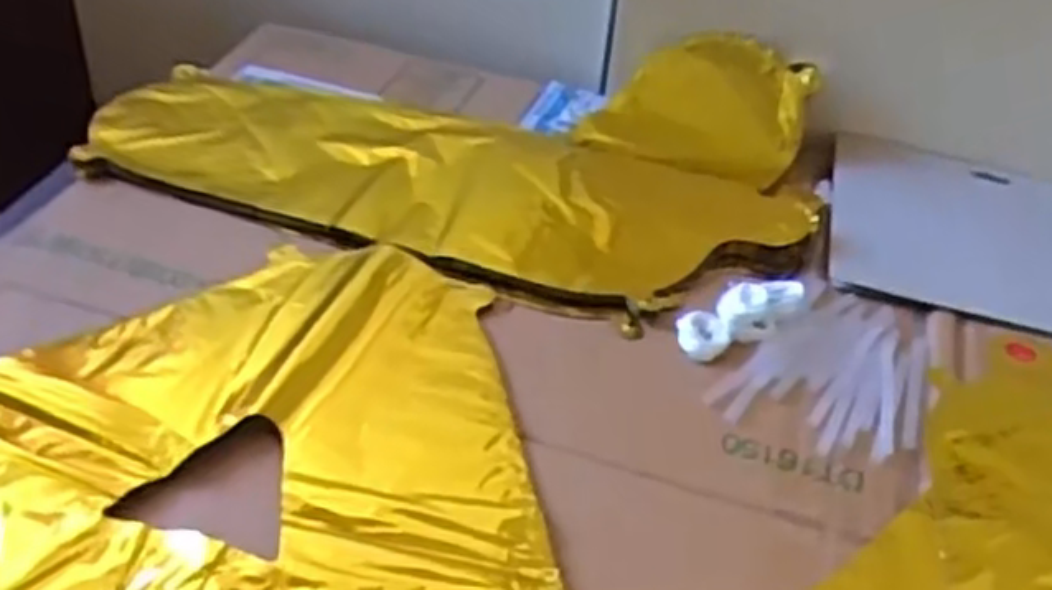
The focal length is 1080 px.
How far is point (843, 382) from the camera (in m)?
0.53
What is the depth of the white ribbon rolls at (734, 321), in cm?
54.4
